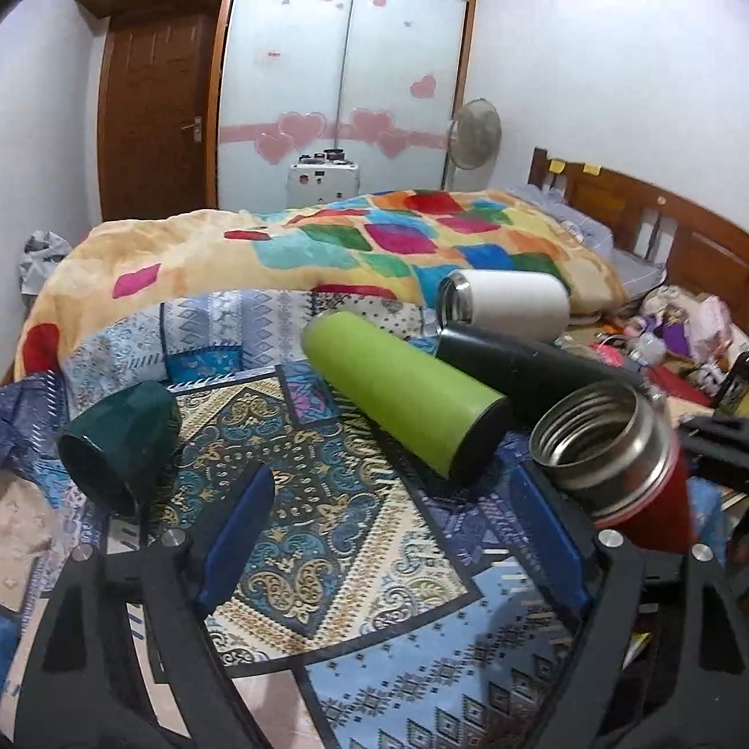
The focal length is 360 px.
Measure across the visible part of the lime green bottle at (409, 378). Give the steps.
Actual size ≈ 6.0 cm
Edge pixels: (376, 423), (429, 353)
Apparent size = sqrt((429 - 376)^2 + (423 - 353)^2) = 88 px
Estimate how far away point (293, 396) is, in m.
0.290
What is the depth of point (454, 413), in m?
0.200
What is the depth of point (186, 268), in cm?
46.0
